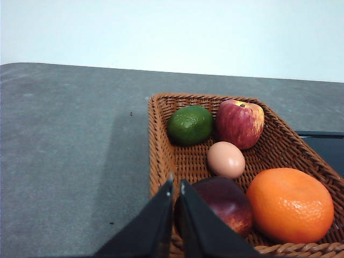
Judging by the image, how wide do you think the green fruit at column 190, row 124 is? 7.1 cm.
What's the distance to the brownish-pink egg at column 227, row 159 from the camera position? 29.5 cm.
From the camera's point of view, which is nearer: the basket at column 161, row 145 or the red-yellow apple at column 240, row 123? The basket.
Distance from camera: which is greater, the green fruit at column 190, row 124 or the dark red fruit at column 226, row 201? The green fruit.
